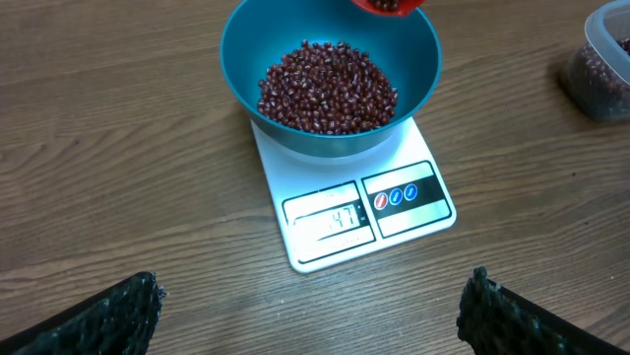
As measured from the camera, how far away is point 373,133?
212mm

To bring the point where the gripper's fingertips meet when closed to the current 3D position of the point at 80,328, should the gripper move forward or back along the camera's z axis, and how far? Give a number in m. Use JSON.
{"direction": "back", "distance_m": 0.030}

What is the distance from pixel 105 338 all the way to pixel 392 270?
0.770ft

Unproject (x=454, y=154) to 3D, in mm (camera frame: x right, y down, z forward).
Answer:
(141, -24, 325)

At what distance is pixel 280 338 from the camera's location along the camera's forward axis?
0.25 meters

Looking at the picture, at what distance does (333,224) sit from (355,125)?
85 millimetres

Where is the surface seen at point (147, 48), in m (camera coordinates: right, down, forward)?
(-0.199, -0.152, 0.374)

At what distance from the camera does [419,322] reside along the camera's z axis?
0.26 m

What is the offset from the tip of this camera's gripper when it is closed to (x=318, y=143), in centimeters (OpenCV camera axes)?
(0.3, -5.8, 12.5)

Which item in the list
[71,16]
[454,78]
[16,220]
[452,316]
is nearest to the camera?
[452,316]

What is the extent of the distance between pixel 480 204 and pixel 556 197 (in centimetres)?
7.8

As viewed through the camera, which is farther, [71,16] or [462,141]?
[71,16]

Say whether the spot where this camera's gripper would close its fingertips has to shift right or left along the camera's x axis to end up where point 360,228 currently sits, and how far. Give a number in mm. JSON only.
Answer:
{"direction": "right", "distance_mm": 39}

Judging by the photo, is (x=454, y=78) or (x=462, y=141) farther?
(x=454, y=78)

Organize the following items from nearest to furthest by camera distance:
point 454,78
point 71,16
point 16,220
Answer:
1. point 16,220
2. point 454,78
3. point 71,16

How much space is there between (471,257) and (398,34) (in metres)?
0.21

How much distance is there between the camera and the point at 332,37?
31.7 centimetres

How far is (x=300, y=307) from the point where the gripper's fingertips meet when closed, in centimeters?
17.9

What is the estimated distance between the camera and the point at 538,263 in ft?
0.92

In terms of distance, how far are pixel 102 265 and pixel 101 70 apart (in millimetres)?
224

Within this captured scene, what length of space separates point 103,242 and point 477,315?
0.30m

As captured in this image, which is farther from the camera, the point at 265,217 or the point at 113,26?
the point at 113,26

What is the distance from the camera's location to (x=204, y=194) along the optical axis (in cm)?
29.8

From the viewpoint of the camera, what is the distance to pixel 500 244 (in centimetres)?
28.7

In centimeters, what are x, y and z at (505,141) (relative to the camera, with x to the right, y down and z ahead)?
(19.9, -3.9, 33.3)

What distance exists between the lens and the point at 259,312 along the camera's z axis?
0.843 feet

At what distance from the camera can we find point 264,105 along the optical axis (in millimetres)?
284
